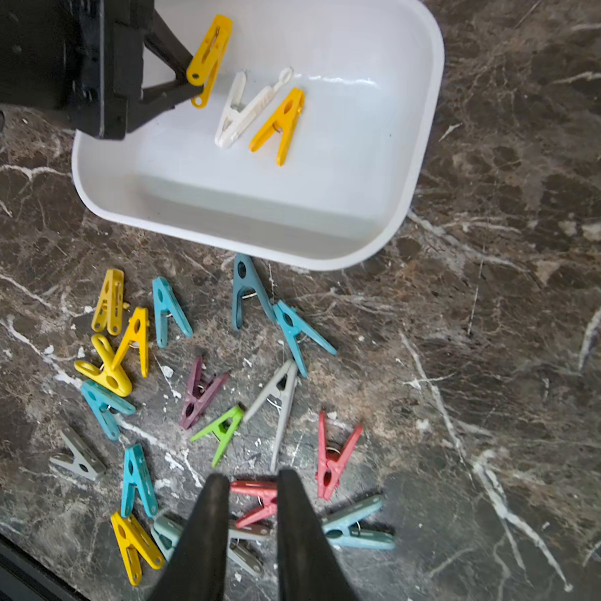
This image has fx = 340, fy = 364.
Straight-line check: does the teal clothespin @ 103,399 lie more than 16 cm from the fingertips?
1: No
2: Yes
2
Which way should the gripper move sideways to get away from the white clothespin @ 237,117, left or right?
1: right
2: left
1
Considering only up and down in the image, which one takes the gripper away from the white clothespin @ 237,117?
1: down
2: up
1
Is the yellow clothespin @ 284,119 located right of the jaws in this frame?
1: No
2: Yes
2
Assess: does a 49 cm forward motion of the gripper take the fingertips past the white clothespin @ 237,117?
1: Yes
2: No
1
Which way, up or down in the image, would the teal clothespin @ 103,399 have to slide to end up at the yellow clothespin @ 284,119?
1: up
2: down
1
